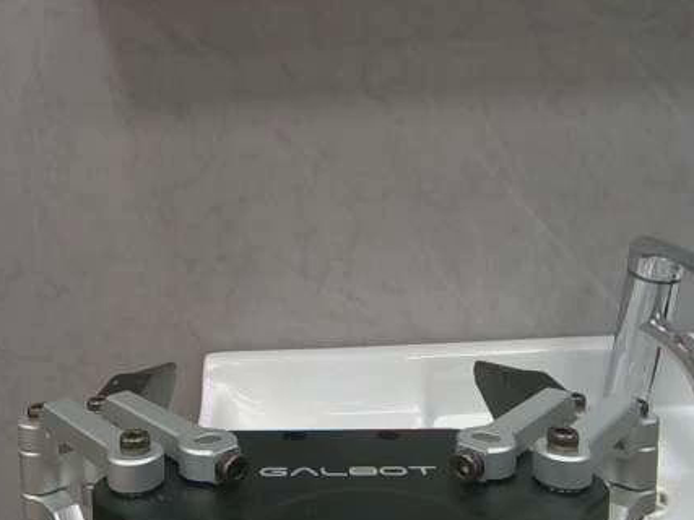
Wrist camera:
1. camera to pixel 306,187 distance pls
Approximately 23.3 inches.
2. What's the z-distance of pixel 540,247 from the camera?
Approximately 25.0 inches.
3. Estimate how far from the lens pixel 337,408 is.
Approximately 24.4 inches.
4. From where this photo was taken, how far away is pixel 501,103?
Approximately 23.0 inches.
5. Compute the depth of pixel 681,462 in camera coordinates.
Approximately 23.7 inches.
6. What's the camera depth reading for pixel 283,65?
Approximately 21.8 inches.
